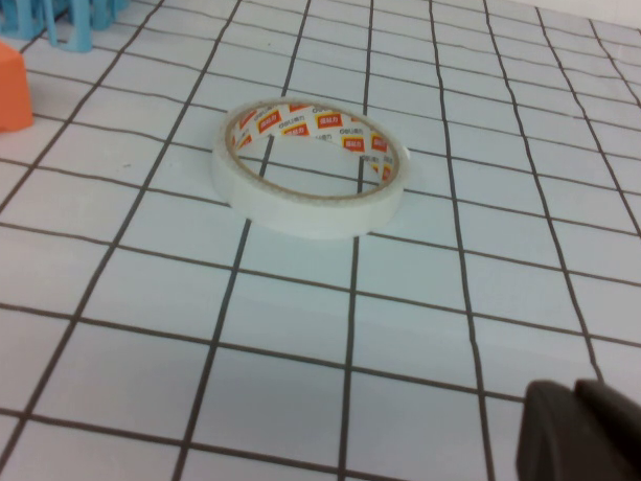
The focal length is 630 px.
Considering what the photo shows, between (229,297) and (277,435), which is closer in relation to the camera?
(277,435)

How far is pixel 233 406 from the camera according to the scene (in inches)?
7.70

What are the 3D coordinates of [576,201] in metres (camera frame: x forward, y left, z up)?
(0.320, -0.128, 0.020)

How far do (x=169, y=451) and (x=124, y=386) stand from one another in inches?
1.04

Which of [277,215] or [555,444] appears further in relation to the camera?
[277,215]

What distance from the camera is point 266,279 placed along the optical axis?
0.24 metres

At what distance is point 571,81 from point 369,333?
11.34 inches

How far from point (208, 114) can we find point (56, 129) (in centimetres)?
7.2

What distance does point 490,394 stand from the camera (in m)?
0.22

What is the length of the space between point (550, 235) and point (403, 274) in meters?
0.08

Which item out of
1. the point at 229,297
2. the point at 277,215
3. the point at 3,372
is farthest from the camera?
the point at 277,215

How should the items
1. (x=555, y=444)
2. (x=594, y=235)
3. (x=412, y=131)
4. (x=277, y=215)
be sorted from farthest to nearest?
1. (x=412, y=131)
2. (x=594, y=235)
3. (x=277, y=215)
4. (x=555, y=444)

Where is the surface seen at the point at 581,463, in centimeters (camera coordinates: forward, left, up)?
(8.4, -3.5, -3.0)

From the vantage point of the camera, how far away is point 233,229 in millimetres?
257

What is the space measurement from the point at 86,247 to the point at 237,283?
0.06m

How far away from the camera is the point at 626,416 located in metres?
0.10

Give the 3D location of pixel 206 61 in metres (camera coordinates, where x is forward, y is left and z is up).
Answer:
(0.362, 0.065, 0.102)

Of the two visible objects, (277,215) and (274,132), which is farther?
(274,132)

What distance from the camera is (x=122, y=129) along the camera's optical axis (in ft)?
0.97

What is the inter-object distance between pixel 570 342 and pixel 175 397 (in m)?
0.15

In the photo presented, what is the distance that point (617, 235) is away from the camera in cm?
30.4

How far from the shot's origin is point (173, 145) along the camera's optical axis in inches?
11.57

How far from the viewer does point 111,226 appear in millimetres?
246
